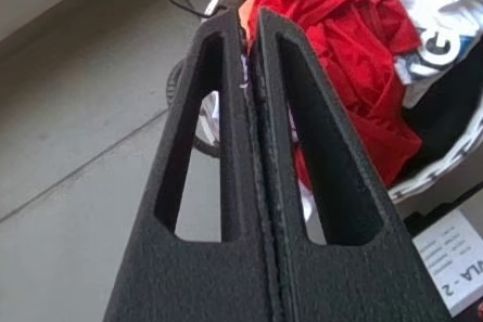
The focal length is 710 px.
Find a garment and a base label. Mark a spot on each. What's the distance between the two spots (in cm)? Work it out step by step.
Garment: at (346, 63), depth ≈ 78.6 cm
Base label: at (454, 271), depth ≈ 87.0 cm
Offset across the image ≈ 30.1 cm
Depth offset = 87.0 - 78.6 = 8.4 cm
Straight-line distance = sqrt(offset across the image^2 + depth offset^2) = sqrt(30.1^2 + 8.4^2) = 31.3 cm
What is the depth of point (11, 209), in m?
1.26
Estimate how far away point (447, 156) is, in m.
0.83
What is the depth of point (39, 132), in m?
1.28
